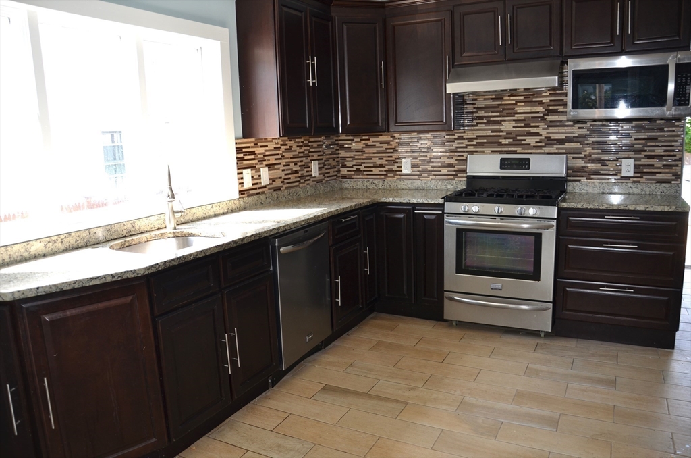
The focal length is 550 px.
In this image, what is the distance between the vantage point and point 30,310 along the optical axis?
77.7 inches

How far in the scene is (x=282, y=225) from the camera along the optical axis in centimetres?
305

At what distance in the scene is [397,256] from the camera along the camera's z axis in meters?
4.14

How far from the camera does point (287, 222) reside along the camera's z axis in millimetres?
3111

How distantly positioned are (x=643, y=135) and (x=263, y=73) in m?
2.62

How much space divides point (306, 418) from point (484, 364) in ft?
3.89

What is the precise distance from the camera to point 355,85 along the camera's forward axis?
4.19 m

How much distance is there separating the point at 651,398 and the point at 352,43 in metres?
3.02

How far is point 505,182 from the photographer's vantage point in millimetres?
4184

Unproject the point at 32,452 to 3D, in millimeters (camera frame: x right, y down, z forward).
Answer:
(-1158, 826, 2041)

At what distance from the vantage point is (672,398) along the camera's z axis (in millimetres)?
2850

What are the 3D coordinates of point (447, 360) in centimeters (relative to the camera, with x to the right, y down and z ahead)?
(63, 82, 343)

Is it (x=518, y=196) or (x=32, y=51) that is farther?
(x=518, y=196)

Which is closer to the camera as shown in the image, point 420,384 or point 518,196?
point 420,384

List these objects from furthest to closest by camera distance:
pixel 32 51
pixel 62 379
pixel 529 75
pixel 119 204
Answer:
pixel 529 75, pixel 119 204, pixel 32 51, pixel 62 379

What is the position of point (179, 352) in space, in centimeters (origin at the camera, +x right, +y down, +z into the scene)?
(-74, 55, 244)

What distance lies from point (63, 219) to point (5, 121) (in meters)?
0.51

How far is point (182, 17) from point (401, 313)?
2559 mm

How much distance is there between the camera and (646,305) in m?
3.45

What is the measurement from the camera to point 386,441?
257cm

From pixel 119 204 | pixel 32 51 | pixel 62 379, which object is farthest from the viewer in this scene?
pixel 119 204

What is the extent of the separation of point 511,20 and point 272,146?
1.88 metres

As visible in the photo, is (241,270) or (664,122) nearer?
(241,270)
